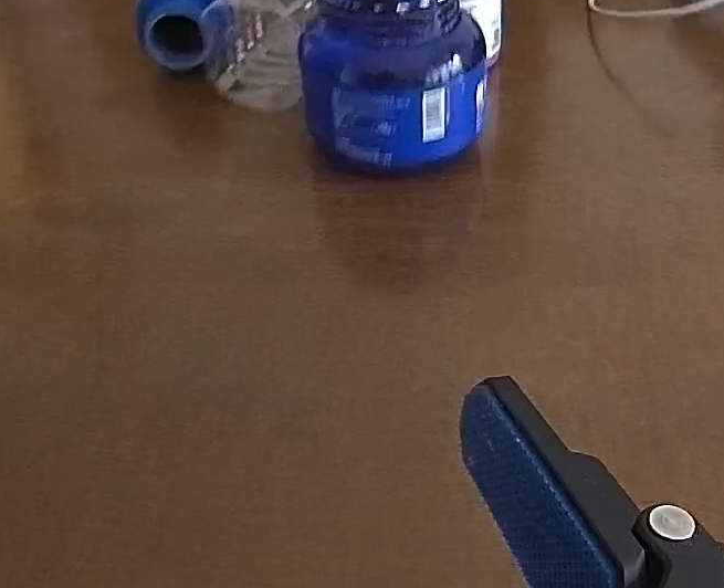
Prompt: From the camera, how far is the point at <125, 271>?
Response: 27.7cm.

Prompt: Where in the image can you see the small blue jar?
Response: <182, 8>

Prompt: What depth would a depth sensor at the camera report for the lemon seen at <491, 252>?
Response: I can't answer that: there isn't a lemon in the photo.

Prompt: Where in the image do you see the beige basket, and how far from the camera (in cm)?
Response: I'd need a view that shows the beige basket, and this one doesn't.

